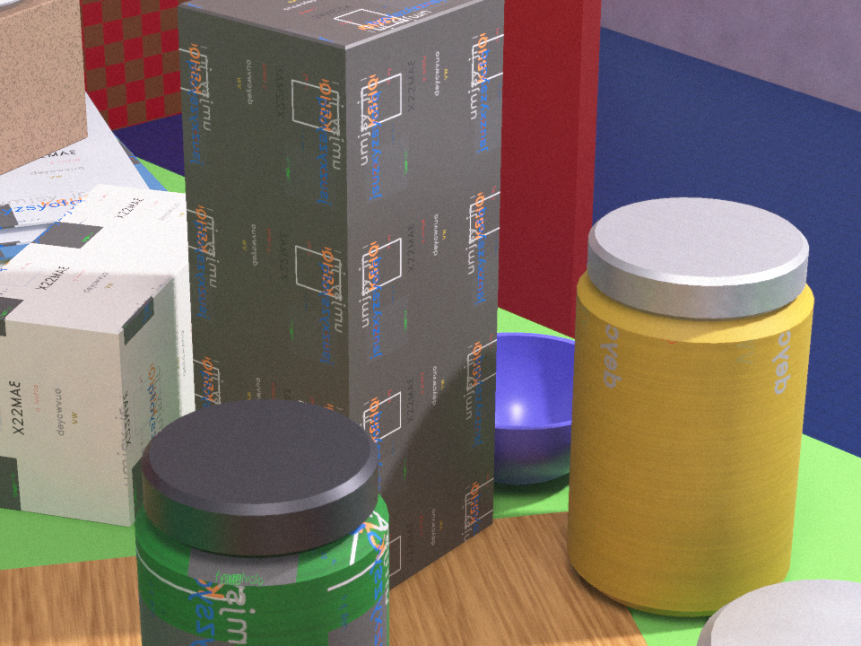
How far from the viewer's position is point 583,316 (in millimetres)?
689

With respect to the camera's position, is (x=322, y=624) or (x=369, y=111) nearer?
(x=322, y=624)

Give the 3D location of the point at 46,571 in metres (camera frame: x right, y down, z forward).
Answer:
(-0.132, 0.085, 0.735)

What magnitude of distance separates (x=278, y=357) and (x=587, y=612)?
0.441 ft

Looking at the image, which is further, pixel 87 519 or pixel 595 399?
pixel 87 519

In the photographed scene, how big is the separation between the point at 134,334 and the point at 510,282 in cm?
185.3

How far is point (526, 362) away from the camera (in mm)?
831

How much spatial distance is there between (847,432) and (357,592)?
2162mm

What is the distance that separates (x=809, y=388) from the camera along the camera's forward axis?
2732 millimetres

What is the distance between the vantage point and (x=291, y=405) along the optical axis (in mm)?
557

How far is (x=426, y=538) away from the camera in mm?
733

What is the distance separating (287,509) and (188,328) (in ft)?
0.962

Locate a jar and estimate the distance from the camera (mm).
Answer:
[263, 530], 511 mm

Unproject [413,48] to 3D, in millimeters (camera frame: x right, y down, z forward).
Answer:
(-5, -84, 653)

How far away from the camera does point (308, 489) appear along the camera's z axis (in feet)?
1.695

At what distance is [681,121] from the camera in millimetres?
3650

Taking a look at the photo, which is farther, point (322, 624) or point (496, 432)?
point (496, 432)

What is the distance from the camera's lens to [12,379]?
0.749 metres
